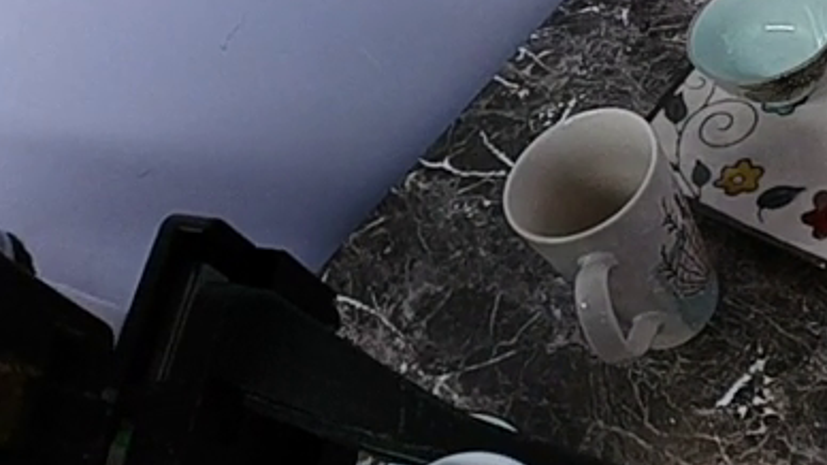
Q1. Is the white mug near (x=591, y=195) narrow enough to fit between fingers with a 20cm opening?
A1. Yep

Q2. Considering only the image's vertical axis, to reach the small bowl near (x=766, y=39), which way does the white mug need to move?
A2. up

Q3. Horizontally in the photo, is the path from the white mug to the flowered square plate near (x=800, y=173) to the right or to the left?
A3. right

